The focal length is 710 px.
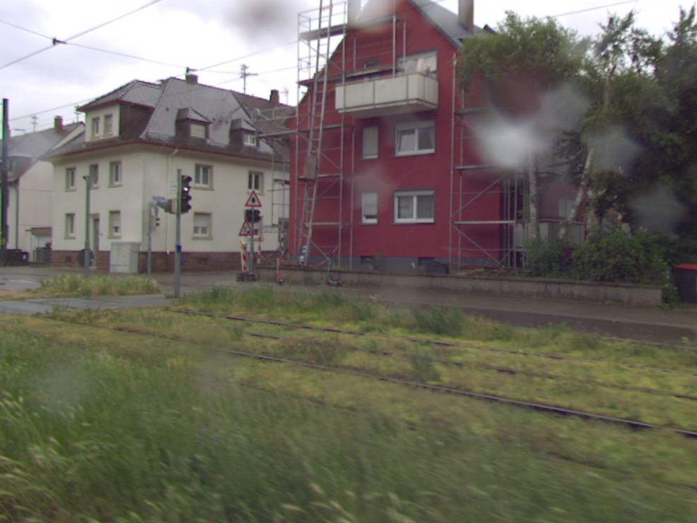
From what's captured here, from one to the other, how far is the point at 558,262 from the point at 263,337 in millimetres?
12109

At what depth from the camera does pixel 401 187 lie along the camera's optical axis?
1127 inches

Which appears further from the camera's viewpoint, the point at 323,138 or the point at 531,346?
the point at 323,138

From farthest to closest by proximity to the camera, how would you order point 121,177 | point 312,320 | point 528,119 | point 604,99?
point 121,177
point 528,119
point 604,99
point 312,320

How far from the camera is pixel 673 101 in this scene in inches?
779

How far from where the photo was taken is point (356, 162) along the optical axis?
30.1 metres

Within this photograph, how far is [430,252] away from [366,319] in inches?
548

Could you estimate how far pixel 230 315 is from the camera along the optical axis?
645 inches

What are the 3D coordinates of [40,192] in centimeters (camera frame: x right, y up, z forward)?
(-2464, 545, 5865)

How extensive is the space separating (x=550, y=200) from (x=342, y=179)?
8.87m

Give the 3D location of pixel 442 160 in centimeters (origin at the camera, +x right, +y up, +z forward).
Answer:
(371, 381, 2735)

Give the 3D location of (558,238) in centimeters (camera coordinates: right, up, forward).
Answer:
(661, 70, 2188)

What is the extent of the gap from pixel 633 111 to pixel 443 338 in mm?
10761

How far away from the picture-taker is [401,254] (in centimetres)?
2869

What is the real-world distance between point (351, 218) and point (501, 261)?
7102mm

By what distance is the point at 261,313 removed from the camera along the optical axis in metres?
16.5

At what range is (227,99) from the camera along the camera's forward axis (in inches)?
1907

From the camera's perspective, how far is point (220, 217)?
42476 millimetres

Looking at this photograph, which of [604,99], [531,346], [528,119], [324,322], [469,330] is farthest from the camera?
[528,119]

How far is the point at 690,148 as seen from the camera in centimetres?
2009

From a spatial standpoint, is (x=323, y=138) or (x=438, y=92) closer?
(x=438, y=92)

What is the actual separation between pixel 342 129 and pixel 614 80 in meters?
12.4

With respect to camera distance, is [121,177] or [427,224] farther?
[121,177]
